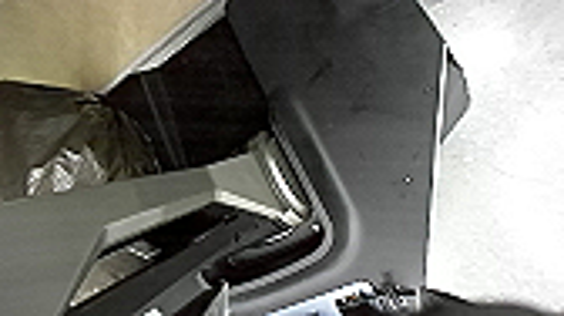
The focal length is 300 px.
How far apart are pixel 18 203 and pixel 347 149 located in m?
0.329

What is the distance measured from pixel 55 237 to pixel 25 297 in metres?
0.034

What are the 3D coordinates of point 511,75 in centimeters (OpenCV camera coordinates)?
(46.8, -16.8, 61.5)

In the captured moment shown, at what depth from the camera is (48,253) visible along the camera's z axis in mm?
132

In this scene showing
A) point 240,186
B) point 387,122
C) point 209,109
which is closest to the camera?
point 240,186

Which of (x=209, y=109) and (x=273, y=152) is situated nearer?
(x=273, y=152)

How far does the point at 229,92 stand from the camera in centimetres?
48.2

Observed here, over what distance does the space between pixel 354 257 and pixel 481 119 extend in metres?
0.466

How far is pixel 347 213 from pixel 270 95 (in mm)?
194

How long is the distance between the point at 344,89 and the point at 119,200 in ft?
1.016

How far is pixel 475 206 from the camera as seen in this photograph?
0.647 m

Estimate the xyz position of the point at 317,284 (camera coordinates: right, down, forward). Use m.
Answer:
(0.046, 0.161, 0.388)

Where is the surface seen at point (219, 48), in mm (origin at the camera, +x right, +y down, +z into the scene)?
(-102, -183, 505)

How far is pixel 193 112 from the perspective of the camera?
1.692 feet

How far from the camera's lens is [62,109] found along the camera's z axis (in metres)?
0.360

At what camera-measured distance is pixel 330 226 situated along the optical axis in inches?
14.57

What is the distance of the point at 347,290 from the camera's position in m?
0.381

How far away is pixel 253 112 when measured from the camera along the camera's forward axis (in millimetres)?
456

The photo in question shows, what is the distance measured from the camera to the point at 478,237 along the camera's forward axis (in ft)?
2.129

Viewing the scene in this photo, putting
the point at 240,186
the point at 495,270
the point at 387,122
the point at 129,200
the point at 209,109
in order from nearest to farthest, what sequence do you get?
the point at 129,200 → the point at 240,186 → the point at 387,122 → the point at 209,109 → the point at 495,270

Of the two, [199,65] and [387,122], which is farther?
[199,65]

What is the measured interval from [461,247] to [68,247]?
0.730 meters

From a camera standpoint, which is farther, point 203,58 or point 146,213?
point 203,58
